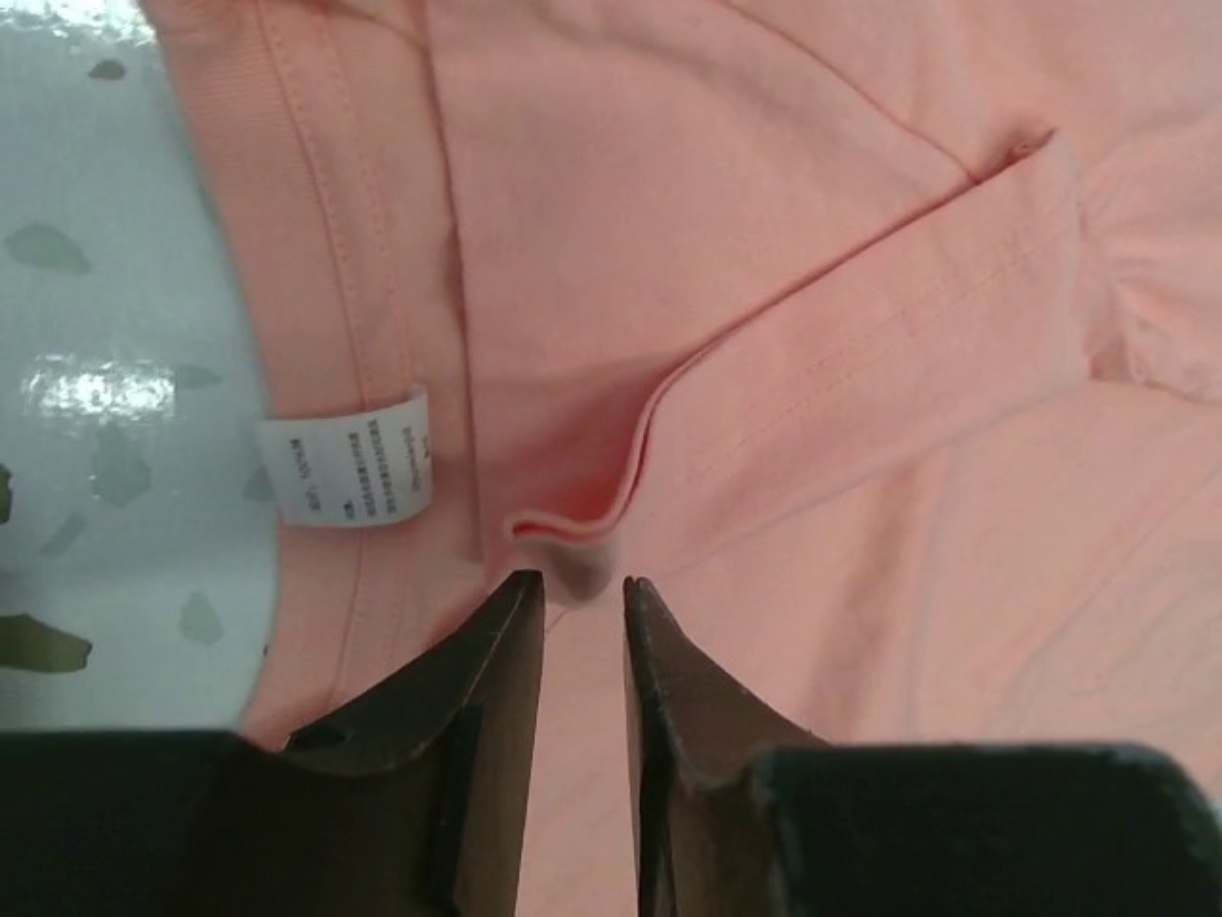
distance camera to the white care label: 6 inches
line length the pink cloth at (829, 325) to the white care label at (346, 472): 5 inches
range to the pink cloth: 7 inches
